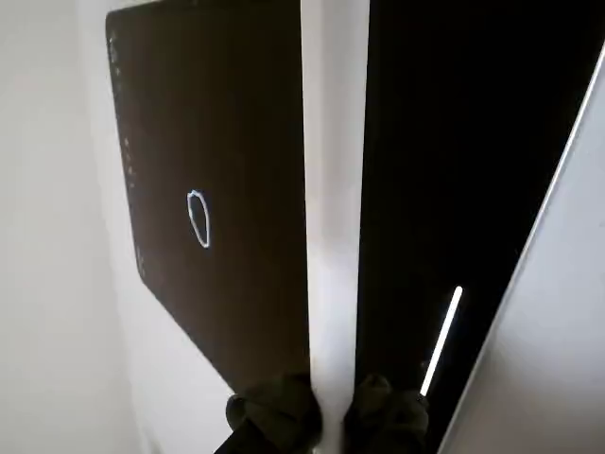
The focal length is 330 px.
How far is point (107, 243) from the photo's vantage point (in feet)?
1.35

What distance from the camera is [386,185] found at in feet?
0.32

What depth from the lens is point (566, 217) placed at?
0.07 metres

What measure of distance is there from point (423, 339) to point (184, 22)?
171 mm

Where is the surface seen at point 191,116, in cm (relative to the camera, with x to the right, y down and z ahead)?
(-4.5, -7.0, 17.4)

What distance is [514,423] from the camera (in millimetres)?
89

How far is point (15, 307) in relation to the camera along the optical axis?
397 millimetres

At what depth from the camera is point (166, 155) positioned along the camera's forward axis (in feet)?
0.69

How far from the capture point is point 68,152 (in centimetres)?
36.1

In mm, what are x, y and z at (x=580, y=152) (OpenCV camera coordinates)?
(62, -20, 66)

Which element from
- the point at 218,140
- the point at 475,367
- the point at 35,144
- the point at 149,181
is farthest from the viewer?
the point at 35,144

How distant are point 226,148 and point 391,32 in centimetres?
8.8

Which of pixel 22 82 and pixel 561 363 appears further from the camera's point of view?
pixel 22 82

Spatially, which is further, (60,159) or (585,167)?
(60,159)

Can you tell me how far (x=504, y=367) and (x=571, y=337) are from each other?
18 millimetres

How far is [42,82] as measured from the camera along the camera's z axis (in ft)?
1.08

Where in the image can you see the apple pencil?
[336,189]
